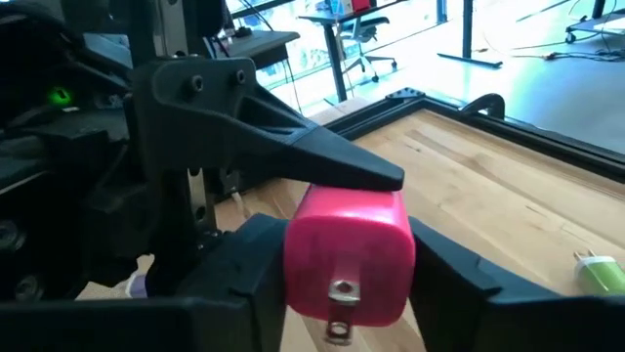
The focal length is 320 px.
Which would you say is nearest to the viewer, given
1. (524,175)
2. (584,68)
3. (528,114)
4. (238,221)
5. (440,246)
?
(440,246)

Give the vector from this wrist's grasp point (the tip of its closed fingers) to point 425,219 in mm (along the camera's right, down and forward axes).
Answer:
(128, 39, 303)

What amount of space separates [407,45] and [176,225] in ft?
13.804

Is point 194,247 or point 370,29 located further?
point 370,29

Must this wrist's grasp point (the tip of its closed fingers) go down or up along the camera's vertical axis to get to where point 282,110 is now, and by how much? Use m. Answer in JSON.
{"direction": "up", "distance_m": 0.043}

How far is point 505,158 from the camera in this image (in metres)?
0.474

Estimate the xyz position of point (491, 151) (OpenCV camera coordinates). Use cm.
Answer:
(27.2, -3.8, 49.7)

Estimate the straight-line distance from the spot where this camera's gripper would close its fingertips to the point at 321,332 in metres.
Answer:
0.254

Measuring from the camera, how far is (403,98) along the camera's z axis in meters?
0.686

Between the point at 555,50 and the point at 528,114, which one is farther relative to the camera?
the point at 555,50

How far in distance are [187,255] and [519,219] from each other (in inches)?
15.17

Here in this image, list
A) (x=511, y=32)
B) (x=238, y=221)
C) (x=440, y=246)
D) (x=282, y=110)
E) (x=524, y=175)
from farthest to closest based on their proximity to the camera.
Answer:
(x=511, y=32) → (x=238, y=221) → (x=524, y=175) → (x=282, y=110) → (x=440, y=246)

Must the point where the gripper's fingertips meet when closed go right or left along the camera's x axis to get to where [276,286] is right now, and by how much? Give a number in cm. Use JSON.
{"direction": "left", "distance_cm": 2.1}

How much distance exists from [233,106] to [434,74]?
11.298 ft

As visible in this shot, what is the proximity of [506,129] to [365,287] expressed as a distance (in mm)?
529

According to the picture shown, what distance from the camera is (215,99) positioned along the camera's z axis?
0.105m

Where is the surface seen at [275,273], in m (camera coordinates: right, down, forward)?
(-0.011, 0.025, 0.079)

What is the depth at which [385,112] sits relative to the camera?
655mm

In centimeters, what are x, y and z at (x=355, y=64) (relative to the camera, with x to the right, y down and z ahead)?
(38.7, -117.5, 334.3)

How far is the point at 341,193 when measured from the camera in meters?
0.093

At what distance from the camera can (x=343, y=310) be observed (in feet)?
0.268

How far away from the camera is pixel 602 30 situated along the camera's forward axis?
2.885m

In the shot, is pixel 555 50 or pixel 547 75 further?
pixel 555 50

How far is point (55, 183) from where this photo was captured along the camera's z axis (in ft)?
0.326

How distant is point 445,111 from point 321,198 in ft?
1.956

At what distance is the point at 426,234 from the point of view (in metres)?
0.091

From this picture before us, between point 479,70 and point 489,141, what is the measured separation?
2.962 m
